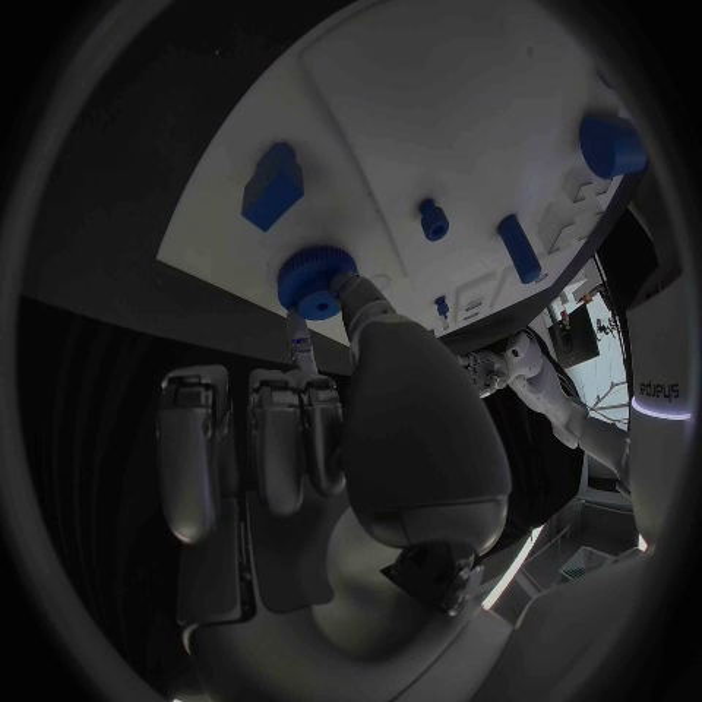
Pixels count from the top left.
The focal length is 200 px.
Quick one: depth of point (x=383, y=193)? 7.9 cm.
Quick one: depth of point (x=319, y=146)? 6.7 cm.
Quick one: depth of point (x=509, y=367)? 35.2 cm.
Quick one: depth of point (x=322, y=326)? 21.7 cm.
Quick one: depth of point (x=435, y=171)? 7.1 cm.
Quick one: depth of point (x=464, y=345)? 51.7 cm.
